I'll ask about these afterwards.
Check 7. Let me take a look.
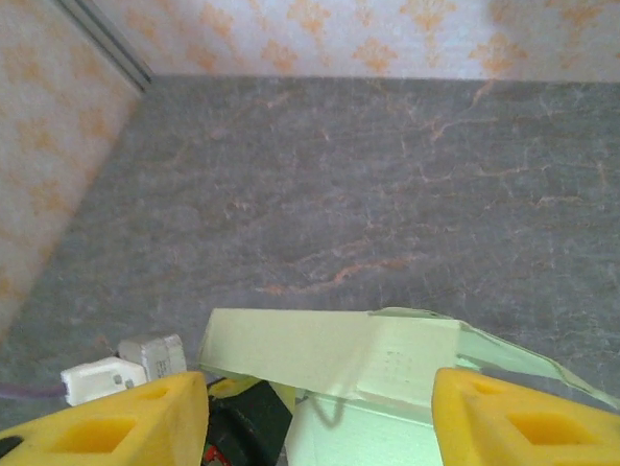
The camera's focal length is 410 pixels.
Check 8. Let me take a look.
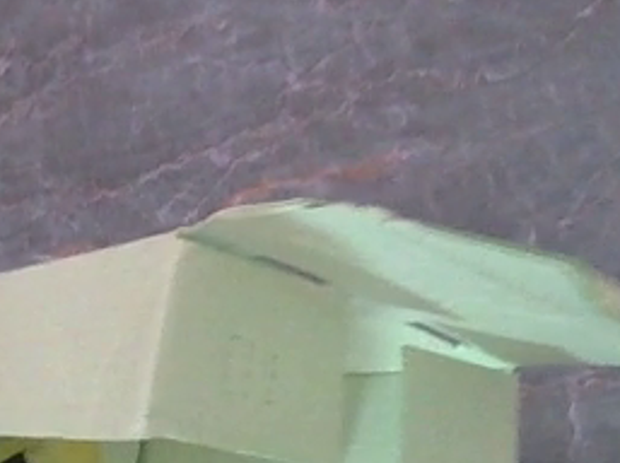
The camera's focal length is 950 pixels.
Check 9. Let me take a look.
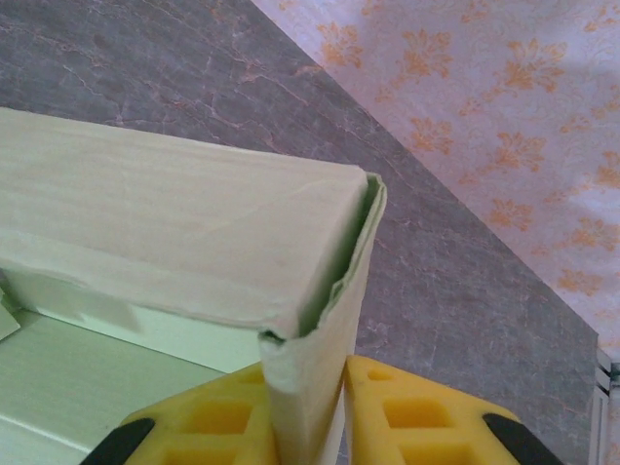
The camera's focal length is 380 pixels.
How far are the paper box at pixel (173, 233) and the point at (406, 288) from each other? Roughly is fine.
Estimated: 36cm.
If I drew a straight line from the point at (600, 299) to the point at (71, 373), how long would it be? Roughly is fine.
The distance is about 60cm.
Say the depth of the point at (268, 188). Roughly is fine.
8cm, roughly.
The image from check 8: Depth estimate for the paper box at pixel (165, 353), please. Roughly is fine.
That's 16cm.
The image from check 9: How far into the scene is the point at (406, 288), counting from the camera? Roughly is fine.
40cm from the camera.
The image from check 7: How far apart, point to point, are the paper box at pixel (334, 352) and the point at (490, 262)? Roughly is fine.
Around 27cm, point to point.
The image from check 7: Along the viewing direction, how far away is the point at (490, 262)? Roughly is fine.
It's about 39cm away.
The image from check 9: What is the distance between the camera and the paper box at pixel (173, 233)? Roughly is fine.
The paper box at pixel (173, 233) sits about 7cm away.
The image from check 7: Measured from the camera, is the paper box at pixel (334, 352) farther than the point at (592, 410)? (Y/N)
Y
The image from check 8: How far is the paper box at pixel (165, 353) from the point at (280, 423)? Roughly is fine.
It's about 3cm.
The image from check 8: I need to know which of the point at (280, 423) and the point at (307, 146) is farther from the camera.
I'd go with the point at (307, 146).
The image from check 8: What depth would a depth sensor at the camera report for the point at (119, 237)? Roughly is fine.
The depth is 43cm.
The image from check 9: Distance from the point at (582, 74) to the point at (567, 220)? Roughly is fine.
Estimated: 18cm.
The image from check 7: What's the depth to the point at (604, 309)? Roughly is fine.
It's 34cm away.
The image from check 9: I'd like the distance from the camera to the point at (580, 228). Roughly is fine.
Looks like 43cm.
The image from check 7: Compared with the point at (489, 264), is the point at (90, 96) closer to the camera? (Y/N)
N
